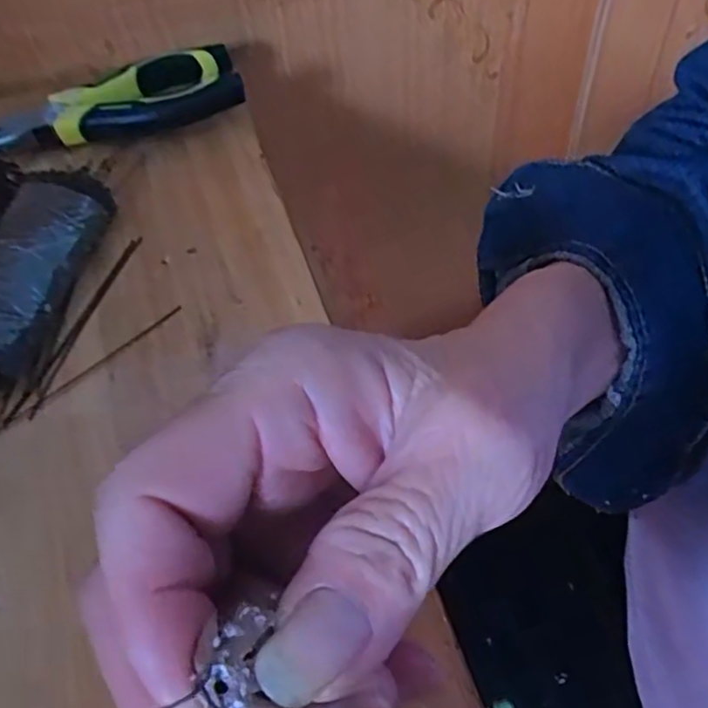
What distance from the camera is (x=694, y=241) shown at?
254 millimetres

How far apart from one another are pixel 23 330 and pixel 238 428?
182 mm

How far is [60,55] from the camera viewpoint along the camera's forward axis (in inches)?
15.67

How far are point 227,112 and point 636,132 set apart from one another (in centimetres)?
20.5

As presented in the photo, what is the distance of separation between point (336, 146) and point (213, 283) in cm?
22.6

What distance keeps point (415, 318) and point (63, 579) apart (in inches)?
17.97

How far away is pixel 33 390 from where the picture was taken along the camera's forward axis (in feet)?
0.881

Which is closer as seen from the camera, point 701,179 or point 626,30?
point 701,179

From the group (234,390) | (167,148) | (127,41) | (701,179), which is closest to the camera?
(234,390)

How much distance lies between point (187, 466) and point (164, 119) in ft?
0.931

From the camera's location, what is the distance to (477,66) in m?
0.471

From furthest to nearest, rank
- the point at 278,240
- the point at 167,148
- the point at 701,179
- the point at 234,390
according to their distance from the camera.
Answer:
1. the point at 167,148
2. the point at 278,240
3. the point at 701,179
4. the point at 234,390

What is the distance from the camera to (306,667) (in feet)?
0.353

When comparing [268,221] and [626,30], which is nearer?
[268,221]

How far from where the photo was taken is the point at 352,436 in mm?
137

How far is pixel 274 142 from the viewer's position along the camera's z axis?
468 millimetres

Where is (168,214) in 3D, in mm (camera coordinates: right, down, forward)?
(-87, -65, 329)

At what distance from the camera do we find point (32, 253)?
0.950ft

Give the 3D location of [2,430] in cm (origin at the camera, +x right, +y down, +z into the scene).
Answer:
(-13.3, 2.9, 26.1)

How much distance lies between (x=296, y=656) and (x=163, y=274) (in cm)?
22.8

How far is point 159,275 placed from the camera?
1.005ft

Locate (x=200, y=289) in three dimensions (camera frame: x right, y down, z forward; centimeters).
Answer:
(-6.7, -2.8, 29.9)

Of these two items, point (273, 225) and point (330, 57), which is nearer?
point (273, 225)
